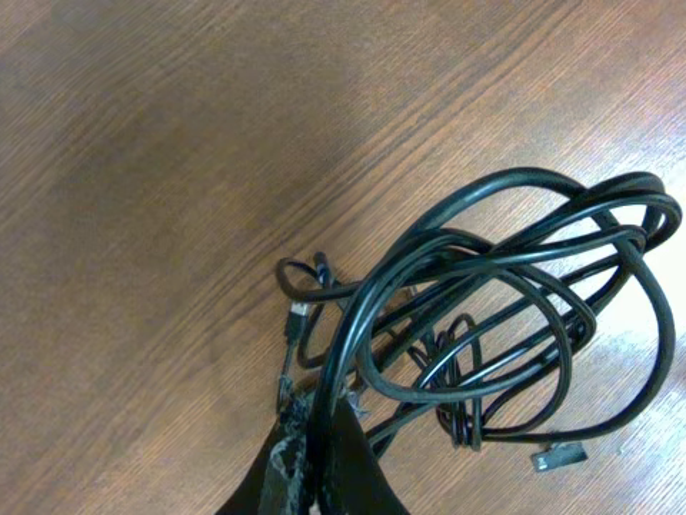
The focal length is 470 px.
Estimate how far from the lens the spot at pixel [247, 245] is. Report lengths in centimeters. 31.9 centimeters.
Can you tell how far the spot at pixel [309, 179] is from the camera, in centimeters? 32.6 centimeters.
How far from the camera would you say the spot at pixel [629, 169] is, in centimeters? 33.3 centimeters.
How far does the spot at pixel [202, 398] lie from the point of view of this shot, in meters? 0.307 meters.
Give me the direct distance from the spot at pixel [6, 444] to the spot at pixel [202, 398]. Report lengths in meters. 0.135 meters.
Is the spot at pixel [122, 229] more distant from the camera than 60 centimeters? No.
